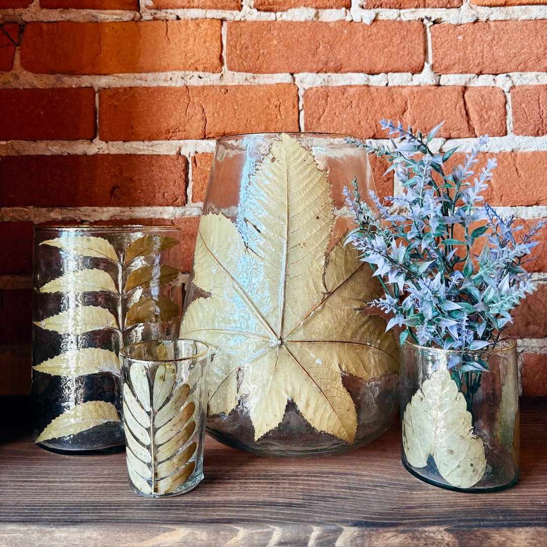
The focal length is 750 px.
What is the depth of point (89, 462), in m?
0.617
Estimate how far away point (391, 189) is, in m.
0.765
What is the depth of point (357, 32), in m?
0.753
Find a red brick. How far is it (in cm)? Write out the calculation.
Location: (196, 111)
Opposite edges: (99, 116), (298, 107)
Apparent size = √((298 − 99)² + (116 − 107)²) = 199 px
True size ≈ 20.2 cm
Distance = focal length × true size ÷ apparent size = 750 × 20.2 ÷ 199 = 76.1 cm
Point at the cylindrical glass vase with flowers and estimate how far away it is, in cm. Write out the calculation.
Location: (449, 309)
Opposite edges: (419, 134), (476, 490)
Apparent size = √((476 − 419)² + (490 − 134)²) = 361 px
True size ≈ 27.3 cm
Distance = focal length × true size ÷ apparent size = 750 × 27.3 ÷ 361 = 56.7 cm
